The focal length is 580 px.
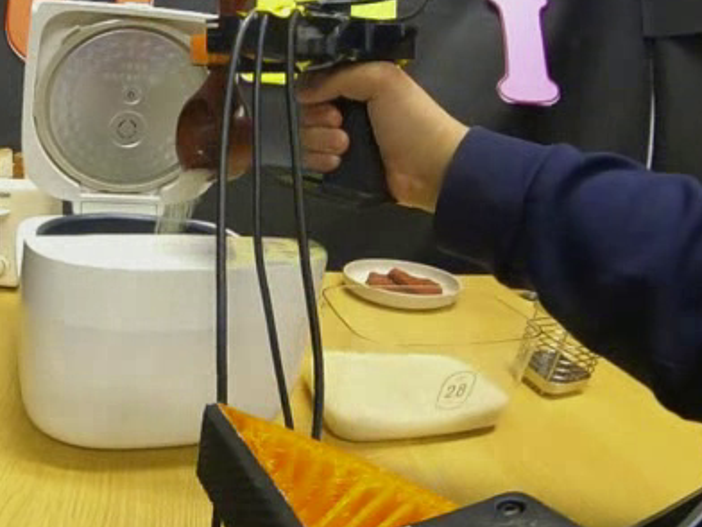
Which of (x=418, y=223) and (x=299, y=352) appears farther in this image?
(x=418, y=223)

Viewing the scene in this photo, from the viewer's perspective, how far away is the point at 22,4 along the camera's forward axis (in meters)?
0.77

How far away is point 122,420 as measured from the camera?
370 mm

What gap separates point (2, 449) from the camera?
1.108 ft

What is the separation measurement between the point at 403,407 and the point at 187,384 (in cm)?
19.7

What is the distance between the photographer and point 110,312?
337 mm

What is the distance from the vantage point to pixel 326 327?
2.382 ft

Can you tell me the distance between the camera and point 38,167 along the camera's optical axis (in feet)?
1.66

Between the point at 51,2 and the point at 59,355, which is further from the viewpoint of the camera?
the point at 51,2

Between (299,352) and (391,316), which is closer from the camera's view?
(299,352)

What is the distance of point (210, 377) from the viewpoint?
39.6 cm

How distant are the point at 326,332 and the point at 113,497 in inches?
15.95

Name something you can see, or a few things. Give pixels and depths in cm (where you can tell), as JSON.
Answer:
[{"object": "wooden table", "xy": [40, 518], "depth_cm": 28.2}, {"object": "white rice cooker", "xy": [133, 336], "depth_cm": 35.1}, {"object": "brown wooden spoon", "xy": [210, 128]}, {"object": "wire chopstick holder", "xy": [559, 357]}]

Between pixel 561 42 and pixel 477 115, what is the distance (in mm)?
286

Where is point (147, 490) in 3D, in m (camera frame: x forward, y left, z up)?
(0.345, 0.117, -0.178)

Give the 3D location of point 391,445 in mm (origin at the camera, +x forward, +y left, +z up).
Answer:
(472, -48, -173)

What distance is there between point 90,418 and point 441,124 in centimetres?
32.0

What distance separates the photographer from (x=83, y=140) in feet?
1.74
